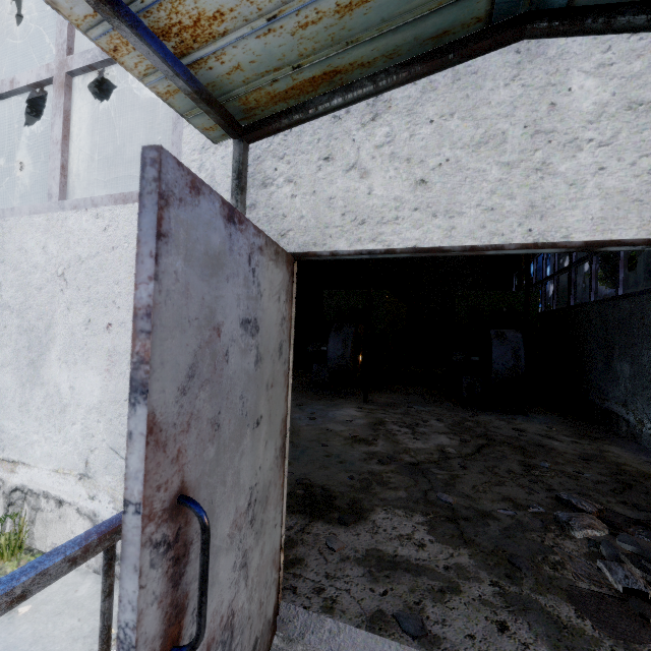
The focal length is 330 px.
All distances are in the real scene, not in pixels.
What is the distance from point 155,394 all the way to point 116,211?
222 centimetres

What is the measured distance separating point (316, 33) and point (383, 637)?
10.2 ft

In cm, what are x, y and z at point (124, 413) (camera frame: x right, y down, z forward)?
(-143, 63, 232)

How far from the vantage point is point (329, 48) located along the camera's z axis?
58.5 inches

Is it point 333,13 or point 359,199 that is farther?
point 359,199

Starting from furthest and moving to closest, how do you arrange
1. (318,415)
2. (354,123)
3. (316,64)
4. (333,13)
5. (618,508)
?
(318,415)
(618,508)
(354,123)
(316,64)
(333,13)

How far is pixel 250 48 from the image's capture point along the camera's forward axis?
1.44m

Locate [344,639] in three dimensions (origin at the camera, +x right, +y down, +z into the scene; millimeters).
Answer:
(107, 1789, 1855)

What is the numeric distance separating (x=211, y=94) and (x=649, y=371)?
7368mm

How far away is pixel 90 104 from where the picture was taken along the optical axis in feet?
25.7

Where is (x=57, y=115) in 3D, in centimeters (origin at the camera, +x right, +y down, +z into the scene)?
(-222, -174, 270)

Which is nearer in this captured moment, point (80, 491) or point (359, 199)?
point (359, 199)

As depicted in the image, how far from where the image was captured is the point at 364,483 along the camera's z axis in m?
3.75

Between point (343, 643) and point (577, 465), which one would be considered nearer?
point (343, 643)

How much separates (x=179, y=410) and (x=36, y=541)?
118 inches

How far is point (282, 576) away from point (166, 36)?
293cm

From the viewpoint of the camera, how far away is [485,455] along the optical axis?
4.82 metres

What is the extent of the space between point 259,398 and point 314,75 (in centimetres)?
160

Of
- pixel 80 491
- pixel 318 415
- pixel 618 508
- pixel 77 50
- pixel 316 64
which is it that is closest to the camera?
pixel 316 64

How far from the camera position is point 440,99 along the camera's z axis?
5.41 feet

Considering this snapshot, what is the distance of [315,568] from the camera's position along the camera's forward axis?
7.86ft

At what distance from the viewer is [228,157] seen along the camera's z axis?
2.08 metres

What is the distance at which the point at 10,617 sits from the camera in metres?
2.00
